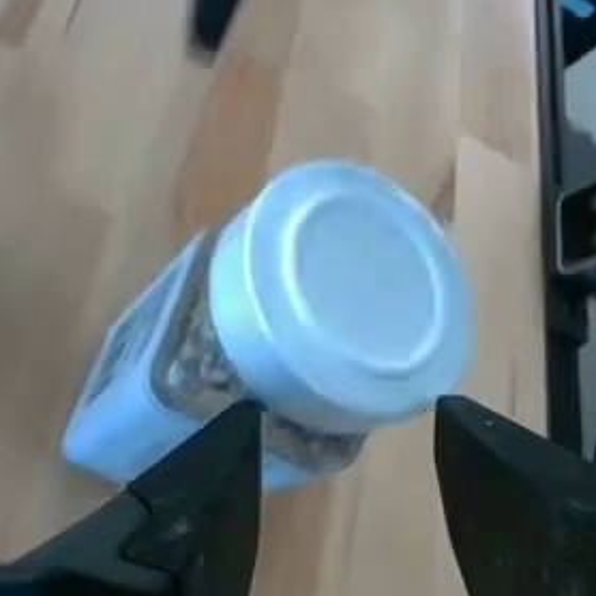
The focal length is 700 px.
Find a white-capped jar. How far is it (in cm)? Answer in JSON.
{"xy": [303, 314], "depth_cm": 9.9}
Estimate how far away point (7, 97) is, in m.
0.210
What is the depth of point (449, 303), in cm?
11.5
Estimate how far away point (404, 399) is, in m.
0.103
